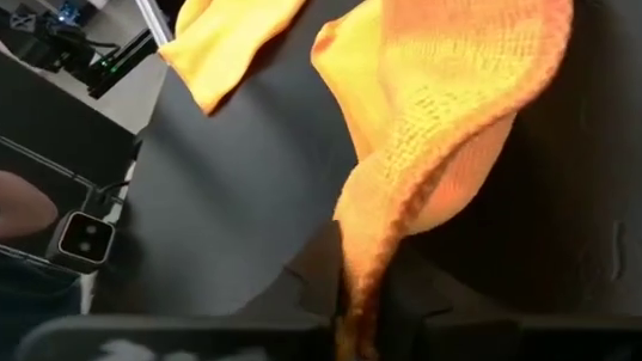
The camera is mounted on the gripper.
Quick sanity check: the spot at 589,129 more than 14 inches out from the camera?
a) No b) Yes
a

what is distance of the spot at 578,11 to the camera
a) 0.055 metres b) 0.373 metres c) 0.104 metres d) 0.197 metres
d

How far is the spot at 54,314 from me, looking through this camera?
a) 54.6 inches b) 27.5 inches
b

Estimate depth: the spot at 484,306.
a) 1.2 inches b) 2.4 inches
b

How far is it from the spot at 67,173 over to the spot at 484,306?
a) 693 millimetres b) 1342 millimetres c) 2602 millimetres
c

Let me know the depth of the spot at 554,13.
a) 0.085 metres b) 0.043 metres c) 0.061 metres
a

